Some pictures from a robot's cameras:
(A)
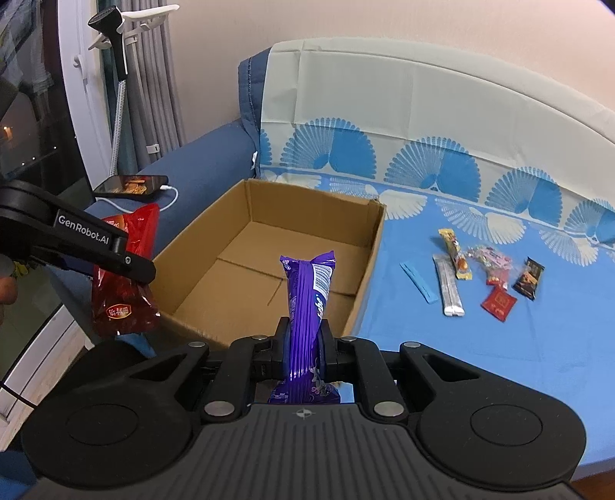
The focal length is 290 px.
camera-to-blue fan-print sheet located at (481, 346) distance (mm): 382
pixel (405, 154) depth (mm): 679
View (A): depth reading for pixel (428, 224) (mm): 631
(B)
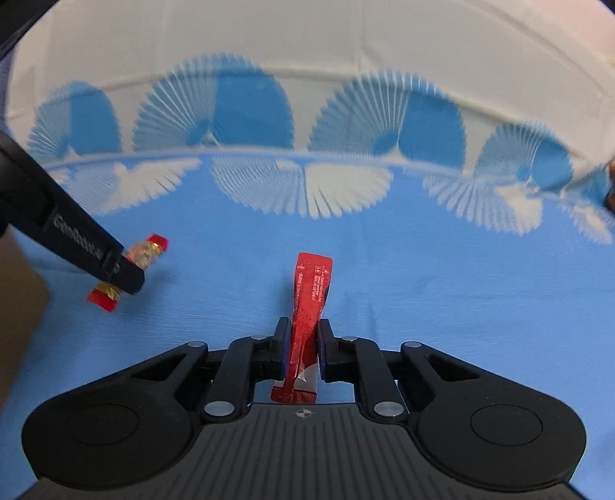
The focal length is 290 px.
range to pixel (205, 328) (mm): 204
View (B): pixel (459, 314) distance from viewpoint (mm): 220
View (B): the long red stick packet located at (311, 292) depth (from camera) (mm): 154
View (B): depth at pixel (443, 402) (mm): 55
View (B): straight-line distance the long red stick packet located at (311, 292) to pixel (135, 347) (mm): 146
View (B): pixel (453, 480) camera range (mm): 33
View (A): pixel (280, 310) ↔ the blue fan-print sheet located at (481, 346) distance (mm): 327
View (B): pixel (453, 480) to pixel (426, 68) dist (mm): 484
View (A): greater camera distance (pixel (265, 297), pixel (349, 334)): pixel (265, 297)
